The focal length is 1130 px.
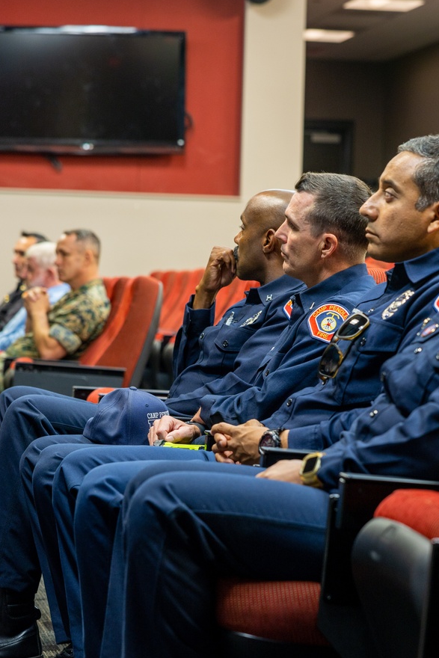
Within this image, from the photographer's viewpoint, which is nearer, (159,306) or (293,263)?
(293,263)

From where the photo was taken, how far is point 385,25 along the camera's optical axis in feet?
34.8

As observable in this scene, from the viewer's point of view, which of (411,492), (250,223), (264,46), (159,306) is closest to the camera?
(411,492)

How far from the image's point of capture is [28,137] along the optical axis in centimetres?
788

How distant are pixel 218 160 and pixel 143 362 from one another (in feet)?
13.1

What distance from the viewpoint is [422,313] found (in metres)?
1.99

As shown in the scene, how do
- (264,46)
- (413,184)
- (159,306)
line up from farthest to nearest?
(264,46) > (159,306) > (413,184)

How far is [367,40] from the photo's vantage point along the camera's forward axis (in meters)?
11.3

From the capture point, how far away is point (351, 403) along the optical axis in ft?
6.98

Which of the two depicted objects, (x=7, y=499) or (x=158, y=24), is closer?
(x=7, y=499)

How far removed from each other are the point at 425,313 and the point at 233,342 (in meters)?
0.95

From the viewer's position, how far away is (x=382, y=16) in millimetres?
10234

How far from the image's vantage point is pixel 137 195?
809 centimetres

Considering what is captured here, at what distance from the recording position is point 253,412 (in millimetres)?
2412

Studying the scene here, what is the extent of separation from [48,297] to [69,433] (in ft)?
8.27

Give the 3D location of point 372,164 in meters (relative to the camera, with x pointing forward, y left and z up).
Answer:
(12.55, -1.68, 1.81)

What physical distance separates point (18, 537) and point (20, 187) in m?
5.79

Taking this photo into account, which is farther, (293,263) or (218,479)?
(293,263)

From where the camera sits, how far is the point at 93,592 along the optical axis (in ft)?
6.36

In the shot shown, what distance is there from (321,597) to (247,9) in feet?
22.7

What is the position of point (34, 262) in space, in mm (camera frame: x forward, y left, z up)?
(5343, 866, 311)

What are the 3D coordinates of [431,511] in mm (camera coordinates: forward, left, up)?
(1375, -262, -226)

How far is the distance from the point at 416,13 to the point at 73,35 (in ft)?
11.5
